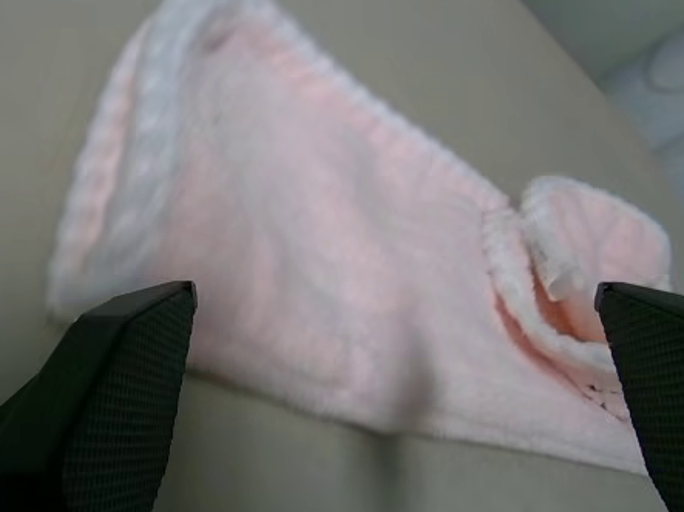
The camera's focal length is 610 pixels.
### Need depth of point [368, 329] from the camera. Answer in centimetres.
Close to 18.6 centimetres.

### How far off is point [511, 335] from whoever took this picture? Answer in centimetres.
Its depth is about 24.4 centimetres.

### Give me the range from the camera to point [148, 429]. Answer in centimetres.
8.0 centimetres, roughly.

### Ranking point [257, 480] and point [513, 412] by distance from the camera, which comes out farther?
point [513, 412]

### please estimate depth for point [399, 221]
Answer in centimetres.
I'd say 22.7 centimetres.

### How far does the camera sit from point [366, 94]? Answer in centimetres.
Around 23.9 centimetres.

